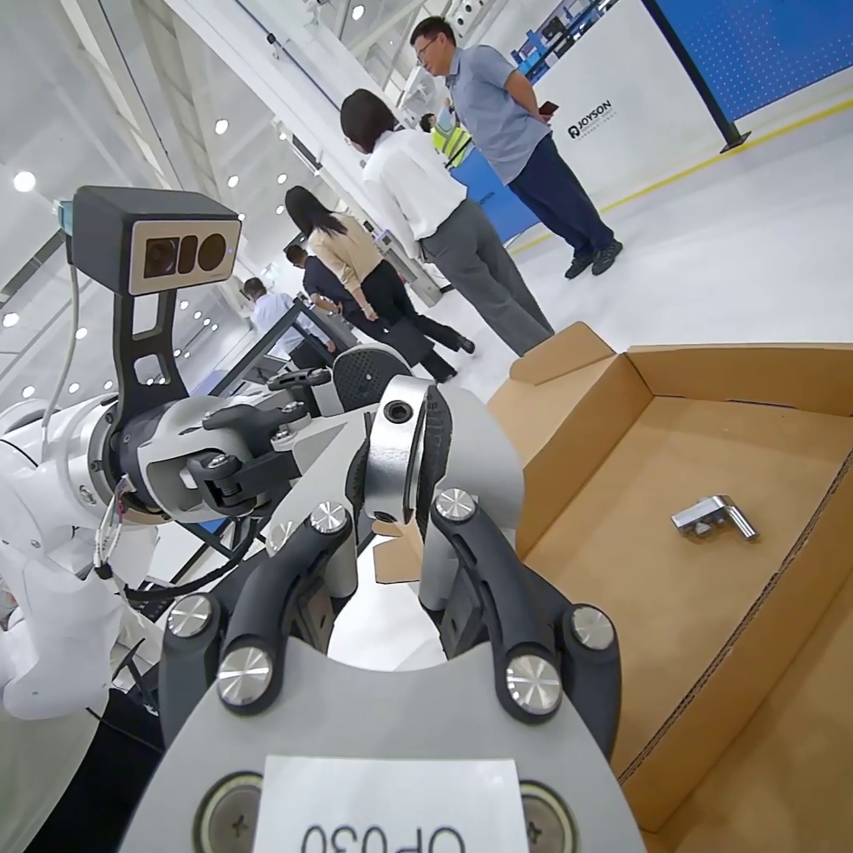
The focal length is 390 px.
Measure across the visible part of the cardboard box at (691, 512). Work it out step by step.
Real size ≈ 32.9 cm
Edges: (672, 812), (703, 346)
Size in pixels = √((703 − 672)² + (812 − 346)²) = 467 px
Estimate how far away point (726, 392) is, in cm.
33.9
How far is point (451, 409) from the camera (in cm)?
11.4
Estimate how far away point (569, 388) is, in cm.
45.2
